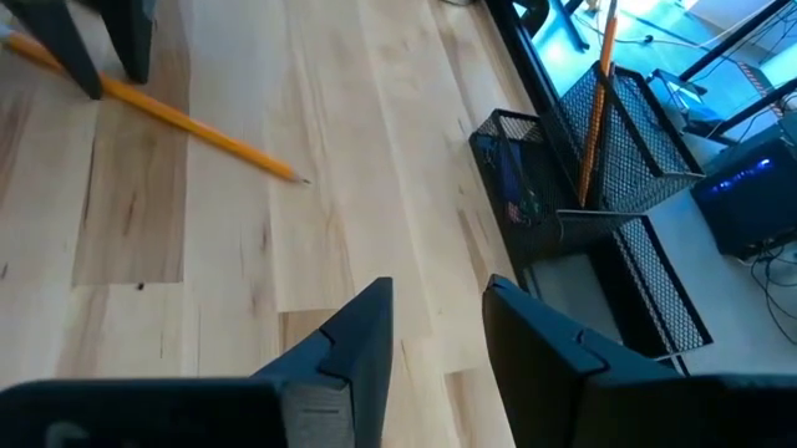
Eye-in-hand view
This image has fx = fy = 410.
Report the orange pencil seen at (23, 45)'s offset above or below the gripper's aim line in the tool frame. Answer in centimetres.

up: 7.0 cm

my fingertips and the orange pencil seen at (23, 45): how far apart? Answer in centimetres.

26.7 cm

